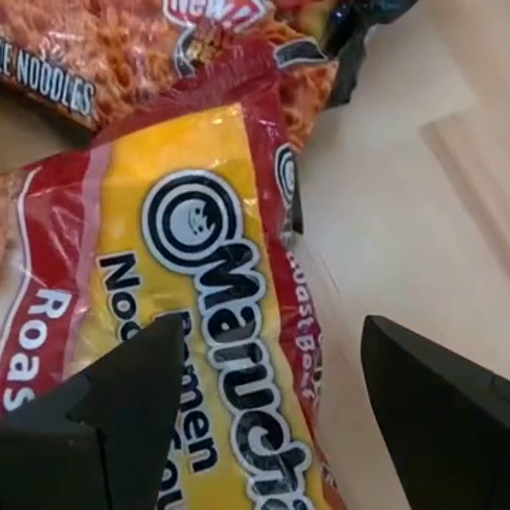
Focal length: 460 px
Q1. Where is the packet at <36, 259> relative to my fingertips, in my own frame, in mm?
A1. Left by 56 millimeters, up by 18 millimeters, forward by 3 millimeters.

